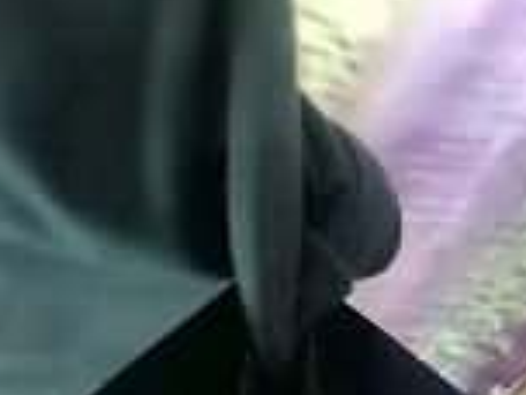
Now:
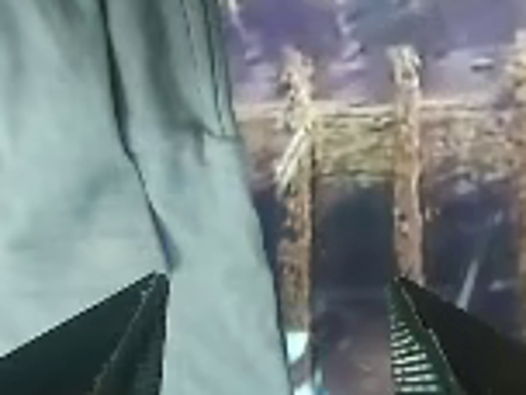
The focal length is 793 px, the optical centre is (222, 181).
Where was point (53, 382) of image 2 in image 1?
on the gripper
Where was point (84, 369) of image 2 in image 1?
on the gripper
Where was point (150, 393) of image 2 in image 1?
on the gripper
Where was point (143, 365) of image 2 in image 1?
on the gripper
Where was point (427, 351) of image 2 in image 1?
on the gripper
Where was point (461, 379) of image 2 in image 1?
on the gripper
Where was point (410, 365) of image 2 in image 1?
on the gripper
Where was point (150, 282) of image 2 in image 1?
on the gripper
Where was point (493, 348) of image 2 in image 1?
on the gripper
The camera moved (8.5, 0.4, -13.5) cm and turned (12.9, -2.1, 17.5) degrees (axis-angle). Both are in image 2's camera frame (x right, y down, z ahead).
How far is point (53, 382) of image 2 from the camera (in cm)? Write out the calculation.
Same point in image 1: it moves with the camera, so can't triangulate
Depth ≈ 11.4 cm
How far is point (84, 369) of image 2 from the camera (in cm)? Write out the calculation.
Same point in image 1: it moves with the camera, so can't triangulate
Depth ≈ 12.0 cm
